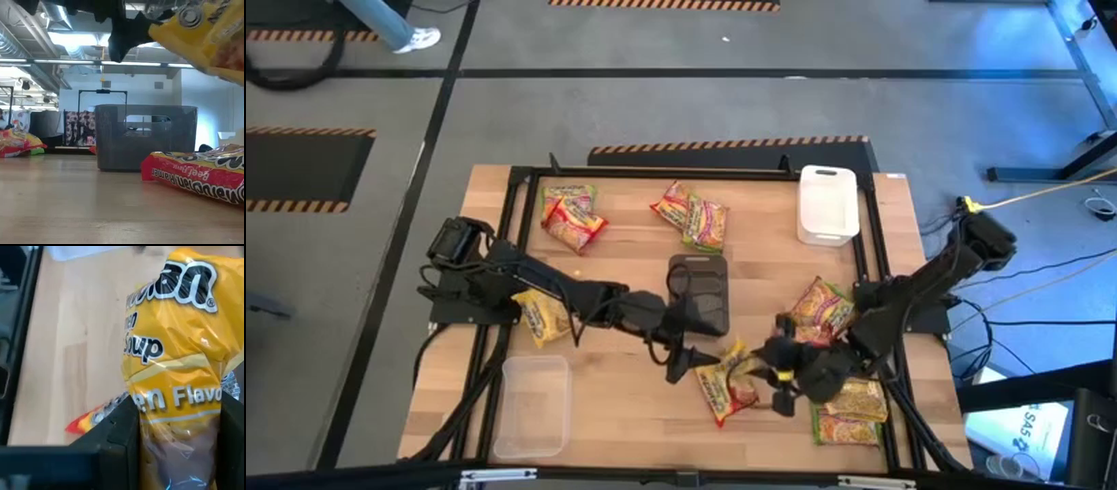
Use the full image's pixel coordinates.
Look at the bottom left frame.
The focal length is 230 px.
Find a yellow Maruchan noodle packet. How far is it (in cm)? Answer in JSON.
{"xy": [192, 327], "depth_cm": 8.0}
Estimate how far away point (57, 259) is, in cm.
43.5
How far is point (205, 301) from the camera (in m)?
0.08
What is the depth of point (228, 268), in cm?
8.3
